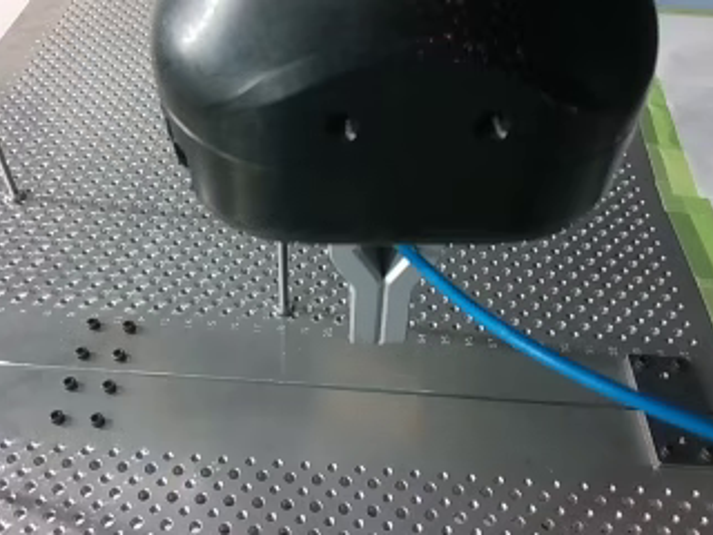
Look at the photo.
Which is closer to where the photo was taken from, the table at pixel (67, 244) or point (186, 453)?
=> point (186, 453)
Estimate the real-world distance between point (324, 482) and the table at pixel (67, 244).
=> roughly 33.8 centimetres
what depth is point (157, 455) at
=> roughly 48.5 centimetres
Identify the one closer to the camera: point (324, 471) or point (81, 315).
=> point (324, 471)
